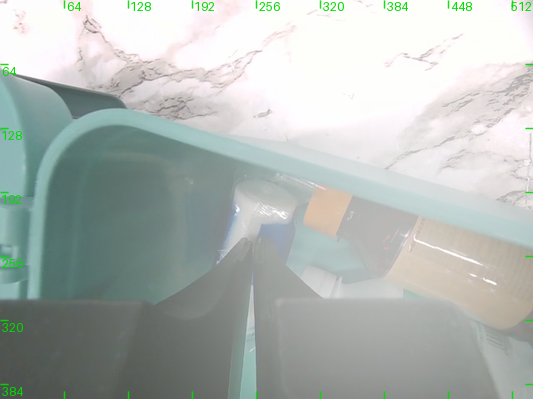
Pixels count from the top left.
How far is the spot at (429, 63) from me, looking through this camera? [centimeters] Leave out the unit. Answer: 15.2
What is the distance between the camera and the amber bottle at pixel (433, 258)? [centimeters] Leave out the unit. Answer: 12.1
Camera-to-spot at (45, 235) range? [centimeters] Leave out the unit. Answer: 7.3
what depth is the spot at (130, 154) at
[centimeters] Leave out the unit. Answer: 8.2
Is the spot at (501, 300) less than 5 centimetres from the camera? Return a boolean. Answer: False
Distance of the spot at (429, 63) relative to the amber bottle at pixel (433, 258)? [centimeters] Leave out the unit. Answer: 9.3
